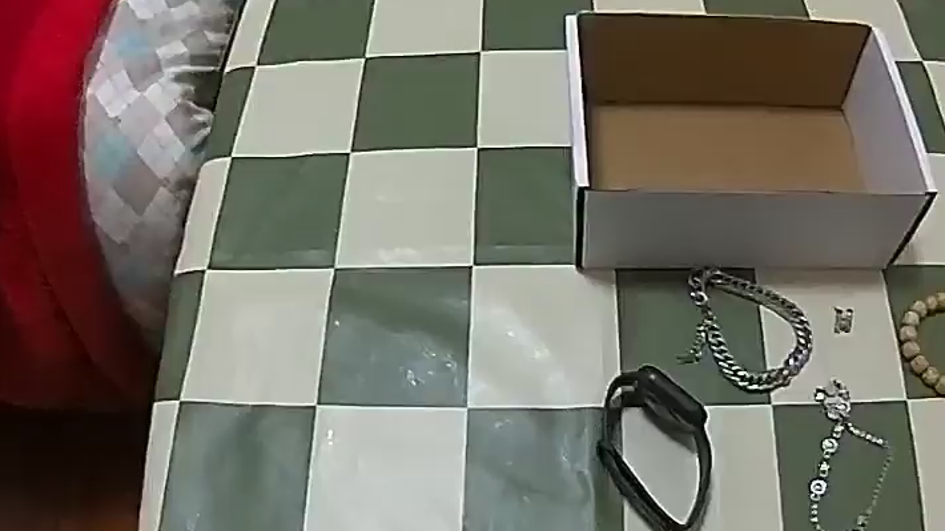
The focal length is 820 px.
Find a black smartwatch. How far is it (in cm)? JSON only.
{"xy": [648, 387], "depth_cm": 35.9}
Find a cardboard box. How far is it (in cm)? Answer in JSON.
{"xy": [723, 141], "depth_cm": 45.3}
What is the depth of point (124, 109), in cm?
50.2
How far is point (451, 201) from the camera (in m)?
0.453
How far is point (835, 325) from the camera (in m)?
0.393
